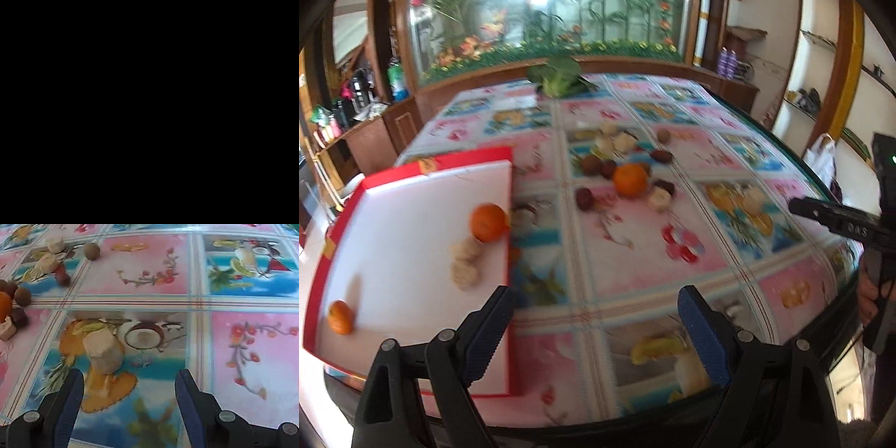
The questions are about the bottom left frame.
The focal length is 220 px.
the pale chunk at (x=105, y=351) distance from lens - 15.2 cm
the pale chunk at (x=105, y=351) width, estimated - 2.7 cm
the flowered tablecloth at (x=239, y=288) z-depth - 20.2 cm
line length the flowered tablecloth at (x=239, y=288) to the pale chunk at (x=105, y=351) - 14.6 cm
